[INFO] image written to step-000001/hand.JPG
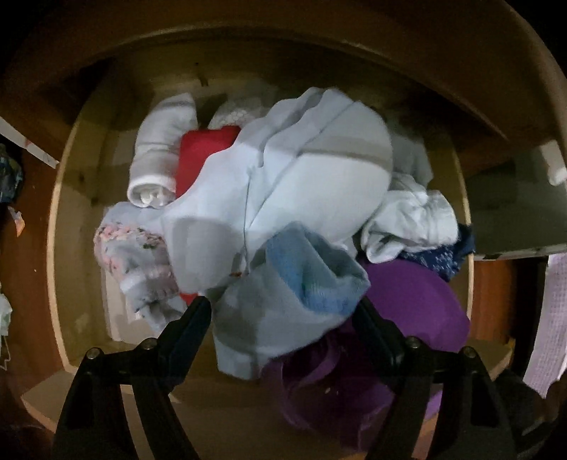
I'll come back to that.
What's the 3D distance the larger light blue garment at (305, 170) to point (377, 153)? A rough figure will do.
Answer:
Approximately 49 millimeters.
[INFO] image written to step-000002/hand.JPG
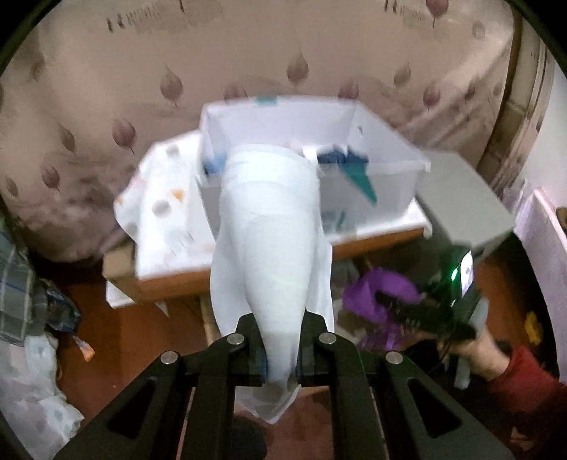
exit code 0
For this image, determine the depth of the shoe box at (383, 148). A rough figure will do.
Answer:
Approximately 322 millimeters.
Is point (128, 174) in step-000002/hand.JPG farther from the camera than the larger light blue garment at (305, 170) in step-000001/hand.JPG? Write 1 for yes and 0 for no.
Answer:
1
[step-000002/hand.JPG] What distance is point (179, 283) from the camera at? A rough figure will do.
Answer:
Approximately 250 millimeters.
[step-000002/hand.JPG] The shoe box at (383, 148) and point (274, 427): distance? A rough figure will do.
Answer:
Approximately 757 millimeters.
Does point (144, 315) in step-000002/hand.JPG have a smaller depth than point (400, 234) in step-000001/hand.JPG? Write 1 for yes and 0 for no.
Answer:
0
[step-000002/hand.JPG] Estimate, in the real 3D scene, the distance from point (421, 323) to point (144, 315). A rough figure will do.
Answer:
Approximately 827 millimeters.
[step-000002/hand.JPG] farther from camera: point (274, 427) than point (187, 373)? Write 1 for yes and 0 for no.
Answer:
1
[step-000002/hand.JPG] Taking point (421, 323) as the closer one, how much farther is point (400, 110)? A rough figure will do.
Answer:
Approximately 284 millimeters.
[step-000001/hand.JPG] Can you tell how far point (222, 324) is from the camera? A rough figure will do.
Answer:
Approximately 101 millimeters.
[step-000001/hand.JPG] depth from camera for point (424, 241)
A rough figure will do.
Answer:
Approximately 132 millimeters.
